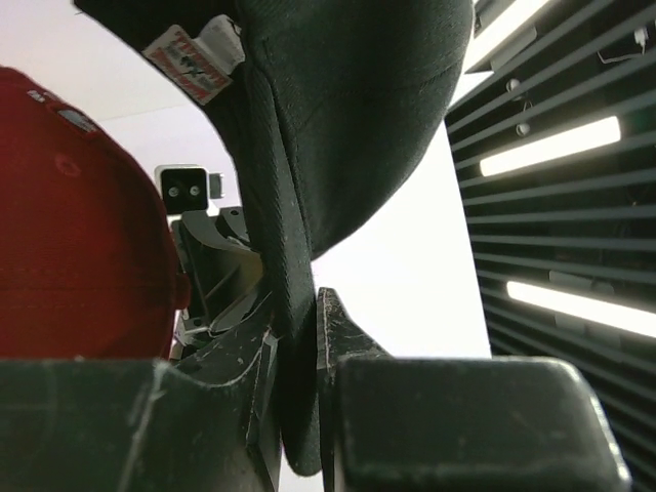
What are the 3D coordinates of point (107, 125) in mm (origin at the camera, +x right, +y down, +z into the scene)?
(-427, -249, 799)

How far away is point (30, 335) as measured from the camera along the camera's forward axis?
0.17 meters

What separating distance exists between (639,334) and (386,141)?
2.41 metres

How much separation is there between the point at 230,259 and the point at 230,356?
0.20 m

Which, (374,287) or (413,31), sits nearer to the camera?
(413,31)

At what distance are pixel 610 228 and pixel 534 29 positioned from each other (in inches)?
48.89

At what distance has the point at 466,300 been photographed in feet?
2.96

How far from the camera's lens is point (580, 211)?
87.49 inches

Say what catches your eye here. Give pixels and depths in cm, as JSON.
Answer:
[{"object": "cap fabric", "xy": [338, 113], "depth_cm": 10.2}]

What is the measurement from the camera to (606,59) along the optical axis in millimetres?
1949

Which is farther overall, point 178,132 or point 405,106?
point 178,132

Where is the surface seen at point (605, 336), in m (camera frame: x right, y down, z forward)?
(1.562, 0.475, 2.182)

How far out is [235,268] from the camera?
26.9 centimetres

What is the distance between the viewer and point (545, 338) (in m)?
2.69

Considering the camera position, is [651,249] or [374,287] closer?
[374,287]

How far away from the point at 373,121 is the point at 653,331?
2361mm

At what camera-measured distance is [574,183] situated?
88.49 inches

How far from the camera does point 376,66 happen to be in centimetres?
9.7
